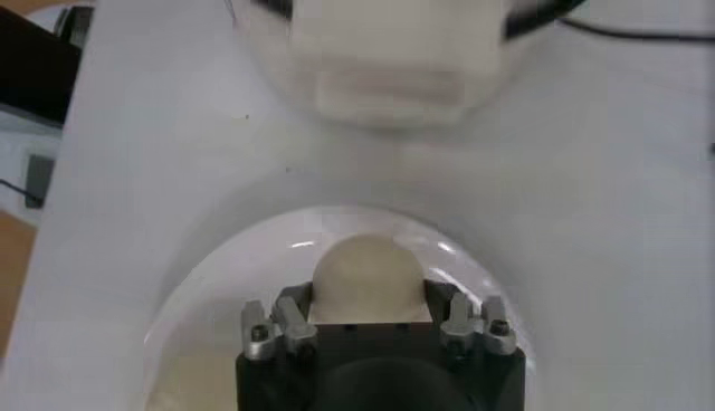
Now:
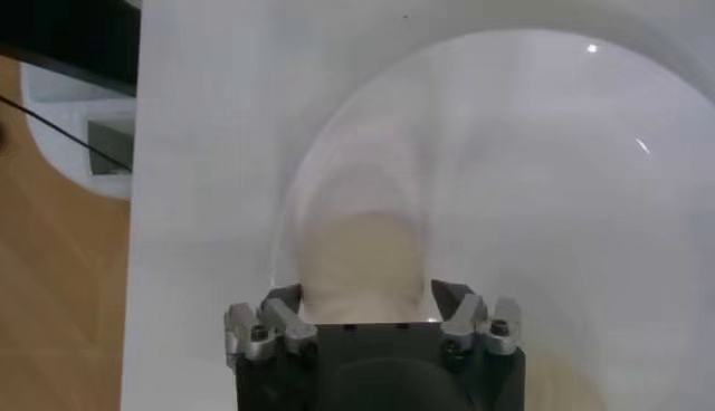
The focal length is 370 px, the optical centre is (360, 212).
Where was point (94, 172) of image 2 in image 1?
[26, 208]
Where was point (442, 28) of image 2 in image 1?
[316, 184]
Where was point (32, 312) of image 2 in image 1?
out of view
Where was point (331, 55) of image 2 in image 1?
[221, 194]
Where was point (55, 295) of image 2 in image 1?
out of view
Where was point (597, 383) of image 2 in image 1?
out of view
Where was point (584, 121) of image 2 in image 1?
hidden
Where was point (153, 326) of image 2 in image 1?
out of view
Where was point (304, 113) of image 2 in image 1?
[190, 240]
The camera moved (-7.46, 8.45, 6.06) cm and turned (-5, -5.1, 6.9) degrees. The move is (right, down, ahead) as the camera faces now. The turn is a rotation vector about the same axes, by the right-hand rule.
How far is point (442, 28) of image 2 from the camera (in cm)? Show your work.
Match in image 1: (316, 184)
Lens distortion: small
Without the rotation = (316, 184) rotated by (5, 5.1, -6.9) degrees = (344, 155)
Shift in y = 155 - 28 = 127 px
Pixels from centre = 155 - 212 = -57 px
Depth = (focal length * move down - pixels from centre * move ahead) / shift = (370 * 8.45 - (-57) * 6.06) / 127 = (3126.5 - (-345.42)) / 127 = 3471.92 / 127 = 27.3 cm
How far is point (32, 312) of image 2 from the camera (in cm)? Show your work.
Match in image 1: out of view, so can't triangulate
Estimated depth ≈ 107.1 cm
